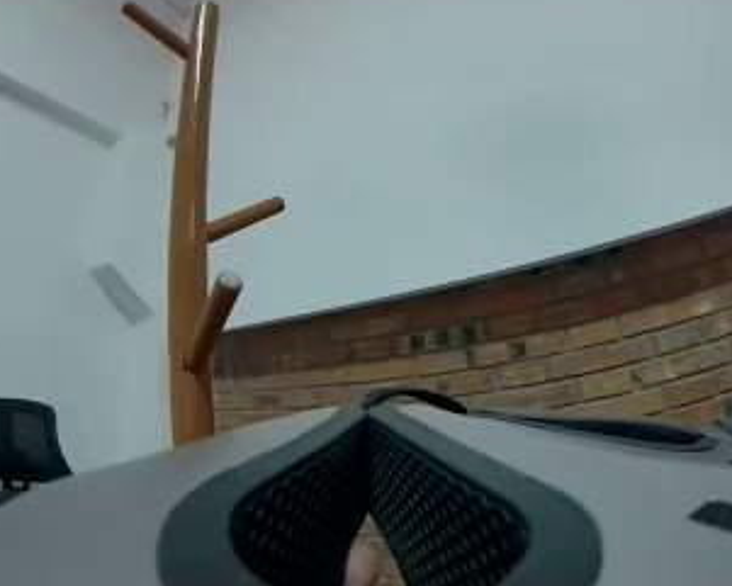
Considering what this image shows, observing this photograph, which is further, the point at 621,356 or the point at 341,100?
the point at 341,100

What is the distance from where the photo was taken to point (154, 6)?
1.217m

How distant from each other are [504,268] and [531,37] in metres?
0.598

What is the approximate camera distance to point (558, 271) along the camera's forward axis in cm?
78.4

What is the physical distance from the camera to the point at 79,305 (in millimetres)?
885

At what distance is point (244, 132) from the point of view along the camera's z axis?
107.0 centimetres

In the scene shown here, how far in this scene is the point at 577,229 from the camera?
0.680 metres

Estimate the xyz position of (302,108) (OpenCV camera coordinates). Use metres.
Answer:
(-0.188, -0.546, 0.990)

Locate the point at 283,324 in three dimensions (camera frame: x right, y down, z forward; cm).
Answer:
(-23.7, 9.4, 105.1)

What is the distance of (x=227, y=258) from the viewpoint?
1012 mm

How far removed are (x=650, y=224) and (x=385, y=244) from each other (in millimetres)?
565

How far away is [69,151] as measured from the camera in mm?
896

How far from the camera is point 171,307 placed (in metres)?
0.267

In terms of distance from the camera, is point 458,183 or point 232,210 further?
point 232,210

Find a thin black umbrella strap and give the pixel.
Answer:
[438, 402]

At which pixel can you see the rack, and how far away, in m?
(198, 227), 0.282 m

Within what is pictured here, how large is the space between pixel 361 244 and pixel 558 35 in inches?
28.56

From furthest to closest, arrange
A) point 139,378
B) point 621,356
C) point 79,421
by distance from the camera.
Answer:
1. point 139,378
2. point 79,421
3. point 621,356

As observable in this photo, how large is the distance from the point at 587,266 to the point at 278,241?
0.759 m
